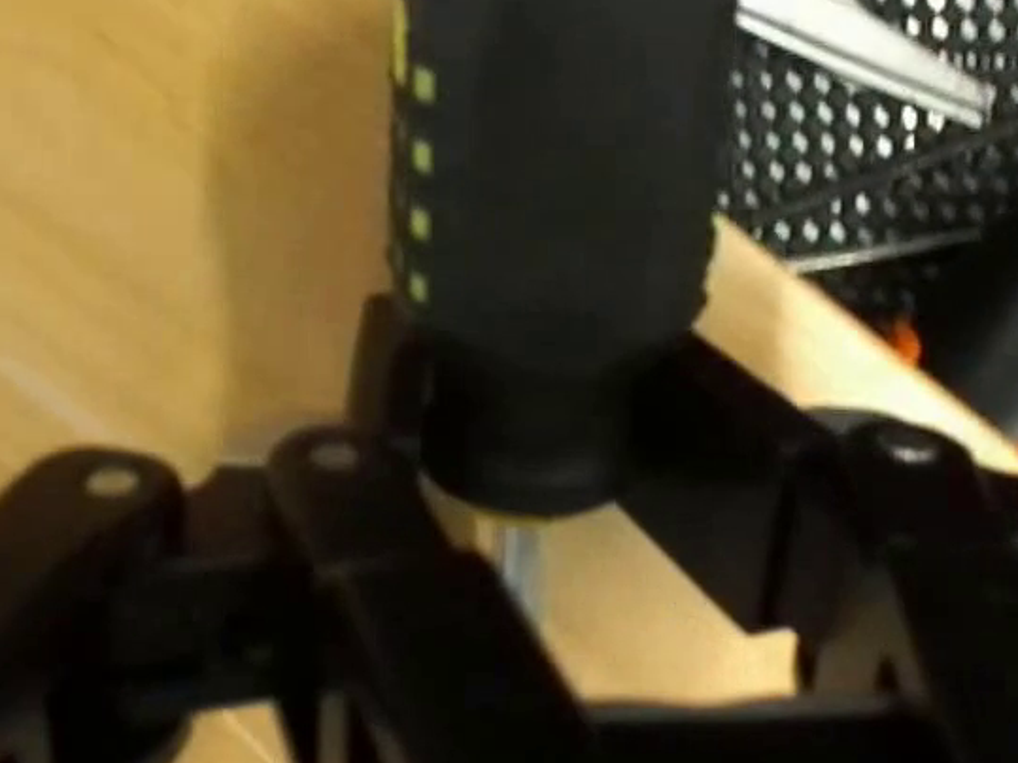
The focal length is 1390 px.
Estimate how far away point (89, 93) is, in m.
0.159
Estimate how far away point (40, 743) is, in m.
0.101
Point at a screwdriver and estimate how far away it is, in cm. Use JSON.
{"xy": [567, 140], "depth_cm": 13.4}
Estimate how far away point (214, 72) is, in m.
0.160
